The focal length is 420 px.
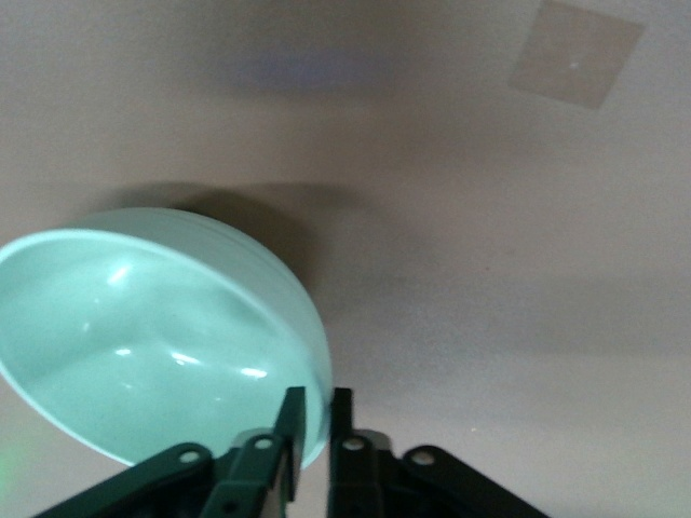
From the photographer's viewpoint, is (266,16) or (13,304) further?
(13,304)

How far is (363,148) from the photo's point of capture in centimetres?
14.9

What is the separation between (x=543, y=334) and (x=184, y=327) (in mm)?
168

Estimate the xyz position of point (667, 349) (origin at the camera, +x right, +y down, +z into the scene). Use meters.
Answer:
(0.141, 0.039, 0.182)

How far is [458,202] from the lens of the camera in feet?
0.511

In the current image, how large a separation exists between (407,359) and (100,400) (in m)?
0.144

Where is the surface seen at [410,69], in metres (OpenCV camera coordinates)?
(0.020, -0.060, 0.131)

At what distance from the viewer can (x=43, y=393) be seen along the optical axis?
17.2 cm

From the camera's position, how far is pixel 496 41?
124 millimetres

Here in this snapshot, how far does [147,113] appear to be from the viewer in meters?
0.152

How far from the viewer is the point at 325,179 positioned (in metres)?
0.158

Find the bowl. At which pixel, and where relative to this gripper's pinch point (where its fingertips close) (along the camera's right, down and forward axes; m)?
(150,346), offset (-0.085, -0.018, 0.037)

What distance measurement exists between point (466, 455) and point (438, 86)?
8.44 inches

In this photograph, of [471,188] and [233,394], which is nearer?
[471,188]

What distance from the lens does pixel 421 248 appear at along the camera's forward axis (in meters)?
0.170

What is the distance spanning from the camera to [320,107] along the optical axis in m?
0.142

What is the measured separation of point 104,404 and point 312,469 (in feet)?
0.486

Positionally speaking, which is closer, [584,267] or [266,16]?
[266,16]
